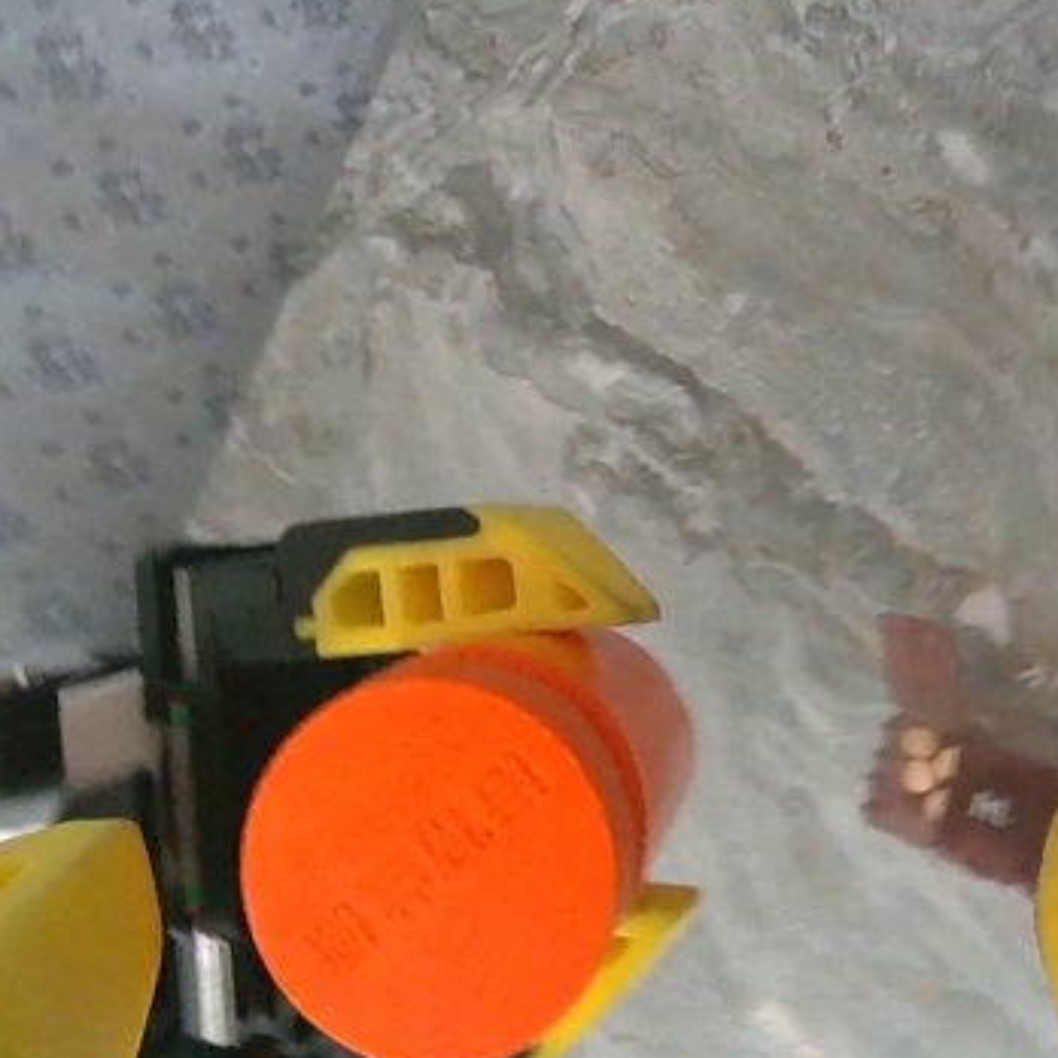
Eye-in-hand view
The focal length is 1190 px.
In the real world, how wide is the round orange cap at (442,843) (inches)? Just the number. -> 2.0
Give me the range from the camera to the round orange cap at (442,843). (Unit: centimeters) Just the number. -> 15.1
